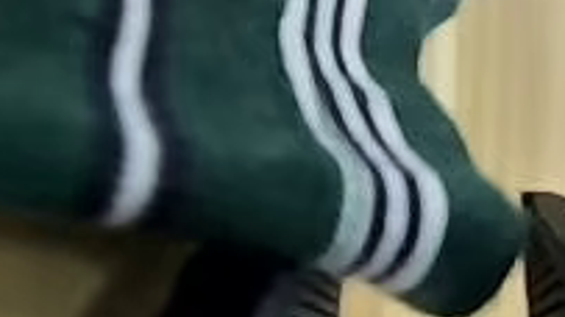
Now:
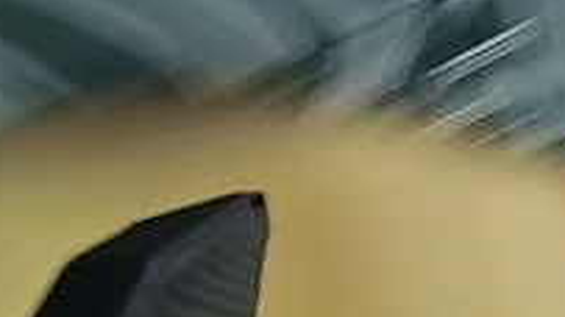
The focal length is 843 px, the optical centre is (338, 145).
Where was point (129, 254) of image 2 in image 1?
on the gripper
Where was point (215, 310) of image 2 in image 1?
on the gripper
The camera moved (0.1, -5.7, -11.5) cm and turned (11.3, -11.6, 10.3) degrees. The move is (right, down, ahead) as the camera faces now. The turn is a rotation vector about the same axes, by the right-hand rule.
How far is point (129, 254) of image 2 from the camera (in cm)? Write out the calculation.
Same point in image 1: it moves with the camera, so can't triangulate
Depth ≈ 7.5 cm
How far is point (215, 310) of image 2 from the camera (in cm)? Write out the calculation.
Same point in image 1: it moves with the camera, so can't triangulate
Depth ≈ 8.2 cm
